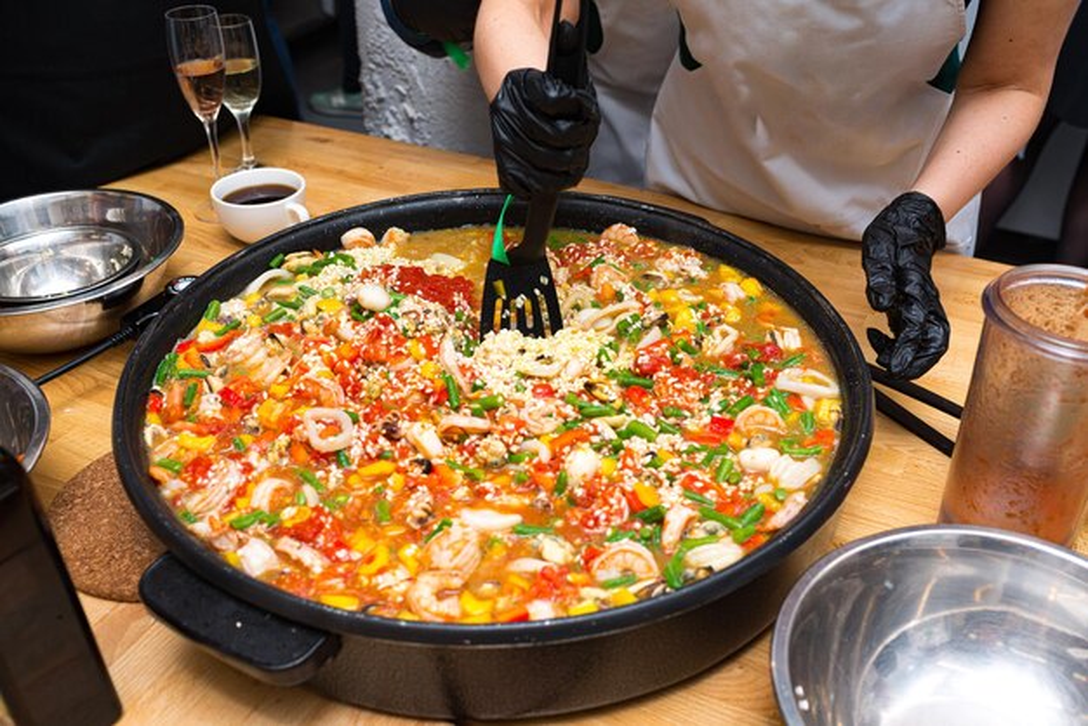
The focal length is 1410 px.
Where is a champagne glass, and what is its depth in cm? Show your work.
Location: (240, 77)
Endpoints: (235, 13), (247, 167)
Size in the image = √((247 − 235)² + (167 − 13)²) = 154 px
Physical size ≈ 18.7 cm
Depth = focal length × physical size ÷ size in the image = 1410 × 18.7 ÷ 154 = 171.2 cm
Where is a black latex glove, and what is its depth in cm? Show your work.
Location: (906, 285)
Endpoints: (902, 195), (909, 377)
Size in the image = √((909 − 902)² + (377 − 195)²) = 182 px
Physical size ≈ 17.1 cm
Depth = focal length × physical size ÷ size in the image = 1410 × 17.1 ÷ 182 = 132.5 cm
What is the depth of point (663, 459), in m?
1.221
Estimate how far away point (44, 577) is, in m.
0.983
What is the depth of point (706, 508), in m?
1.175
